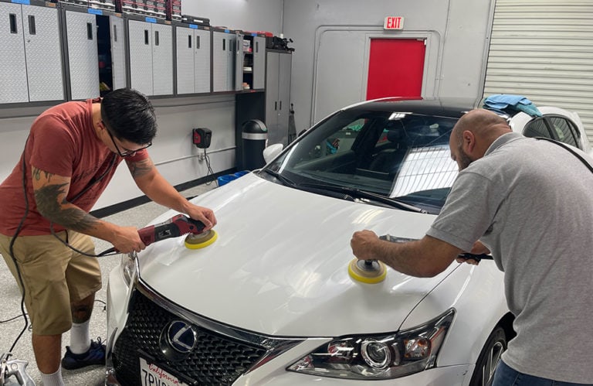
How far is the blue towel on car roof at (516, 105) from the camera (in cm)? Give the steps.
Edges: (482, 106), (539, 110)
Actual size ≈ 33.3 cm
Size in the image = √((539 − 482)² + (110 − 106)²) = 57 px
Focal length ≈ 460 px
Depth = focal length × actual size ÷ size in the image = 460 × 33.3 ÷ 57 = 268.7 cm
